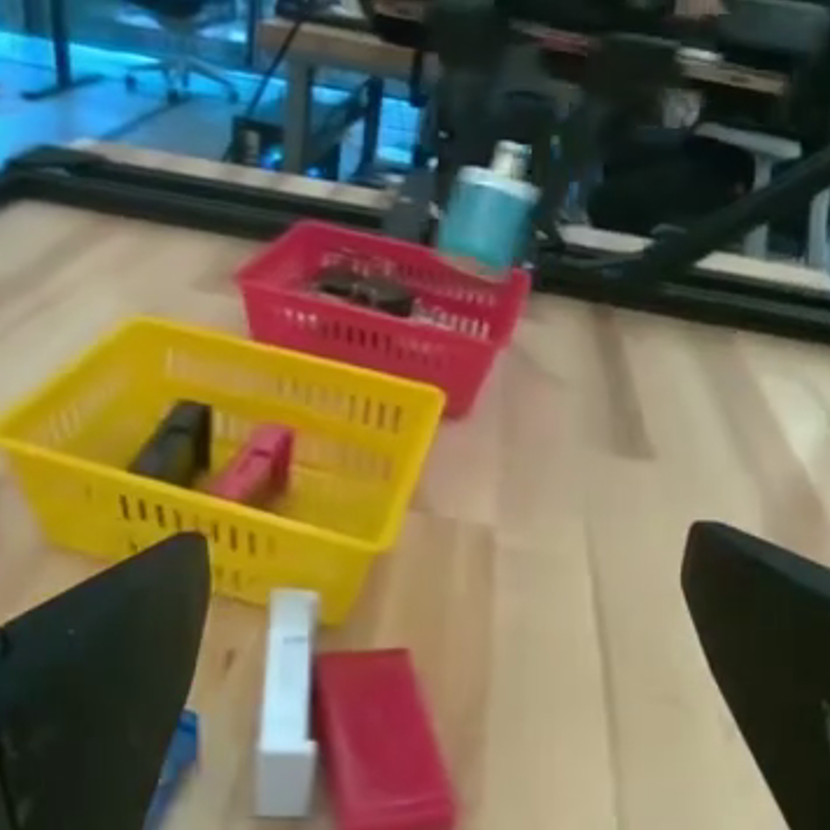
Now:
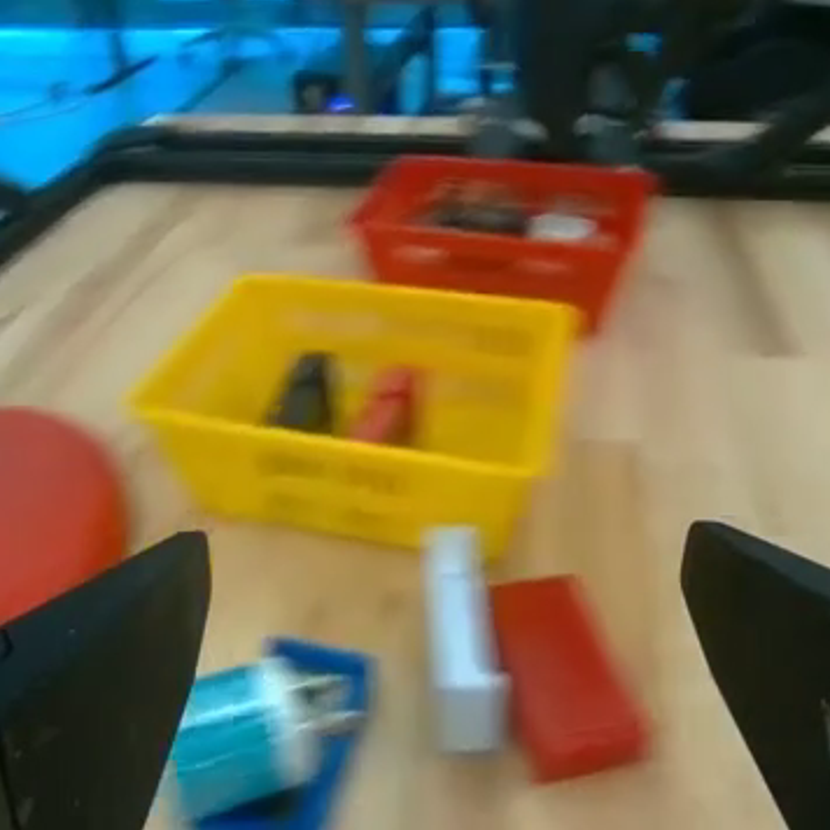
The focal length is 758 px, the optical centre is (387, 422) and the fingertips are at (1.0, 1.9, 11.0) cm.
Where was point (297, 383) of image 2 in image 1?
[170, 429]
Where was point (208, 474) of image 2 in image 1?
[63, 512]
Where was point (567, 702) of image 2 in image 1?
[384, 775]
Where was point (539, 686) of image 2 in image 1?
[361, 757]
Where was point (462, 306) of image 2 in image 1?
[342, 375]
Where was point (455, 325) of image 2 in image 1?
[333, 392]
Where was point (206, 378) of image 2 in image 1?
[77, 414]
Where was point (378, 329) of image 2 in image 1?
[259, 387]
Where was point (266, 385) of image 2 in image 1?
[138, 428]
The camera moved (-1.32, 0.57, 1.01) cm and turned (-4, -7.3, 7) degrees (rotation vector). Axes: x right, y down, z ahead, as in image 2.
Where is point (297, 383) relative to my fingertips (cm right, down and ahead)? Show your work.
Same point in image 1: (170, 429)
Lens distortion: small
Corrected for the turn = (170, 429) rotated by (4, 7.3, -7) degrees = (270, 397)
Disparity in x = 270 − 297 = -27 px
Pixels from centre = 270 − 387 = -117 px
Depth = (focal length × move right − pixels from centre × move ahead) ÷ disparity = (758 × (-1.32) − (-117) × 1.01) ÷ (-27) = (-1000.56 − (-118.17)) ÷ (-27) = -882.39 ÷ (-27) = 32.7 cm
Right of the camera = (x − centre x) × depth ÷ focal length = (297 − 387) × 32.7 ÷ 758 = -3.9 cm
Down from the camera = (y − centre y) × depth ÷ focal length = (383 − 422) × 32.7 ÷ 758 = -1.7 cm
From the fingertips = (right, down, depth) − fingertips = (-3.9, -1.7, 32.7) − (1.0, 1.9, 11.0) = (-4.9, -3.6, 21.7) cm
Between the fingers? no
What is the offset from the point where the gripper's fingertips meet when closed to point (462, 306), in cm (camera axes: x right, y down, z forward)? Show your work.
Same point in image 1: (342, 375)
Lens distortion: small
Corrected for the turn = (342, 375) rotated by (4, 7.3, -7) degrees = (430, 322)
Disparity in x = 430 − 462 = -32 px
Pixels from centre = 430 − 387 = 43 px
Depth = (focal length × move right − pixels from centre × move ahead) ÷ disparity = (758 × (-1.32) − 43 × 1.01) ÷ (-32) = (-1000.56 − 43.43) ÷ (-32) = -1043.99 ÷ (-32) = 32.6 cm
Right of the camera = (x − centre x) × depth ÷ focal length = (462 − 387) × 32.6 ÷ 758 = 3.2 cm
Down from the camera = (y − centre y) × depth ÷ focal length = (306 − 422) × 32.6 ÷ 758 = -5.0 cm
From the fingertips = (right, down, depth) − fingertips = (3.2, -5.0, 32.6) − (1.0, 1.9, 11.0) = (2.2, -6.9, 21.6) cm
Between the fingers? no
